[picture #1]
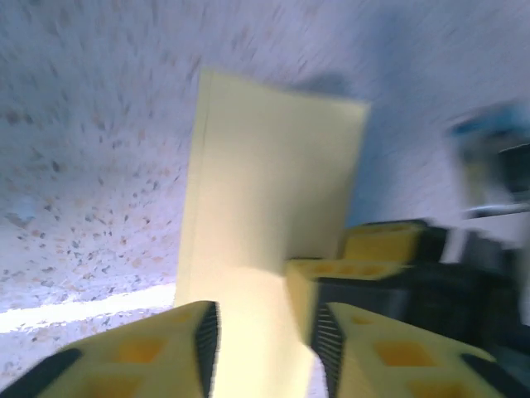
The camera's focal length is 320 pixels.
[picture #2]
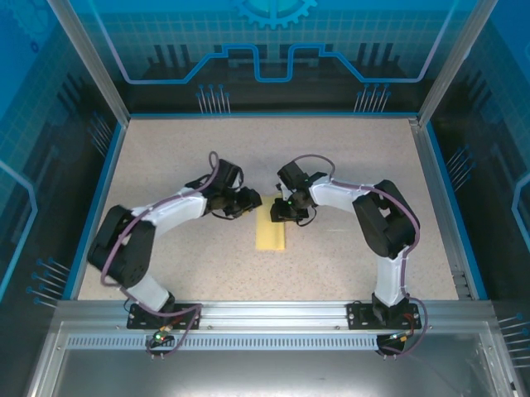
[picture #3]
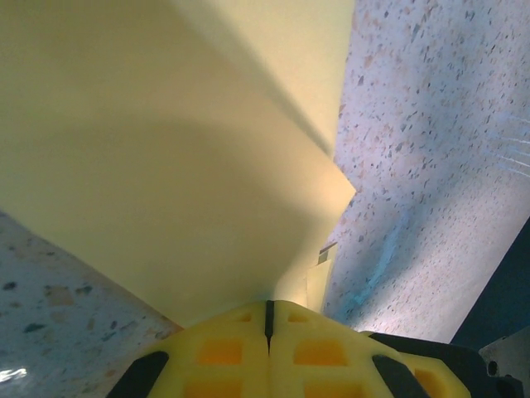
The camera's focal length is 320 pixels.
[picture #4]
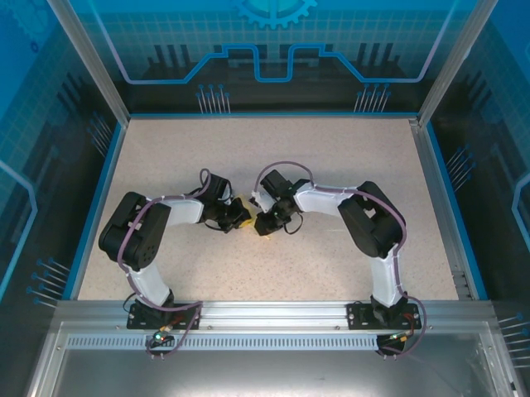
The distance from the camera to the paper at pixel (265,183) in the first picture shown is 16.9 cm.
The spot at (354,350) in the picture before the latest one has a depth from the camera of 6.4 cm.
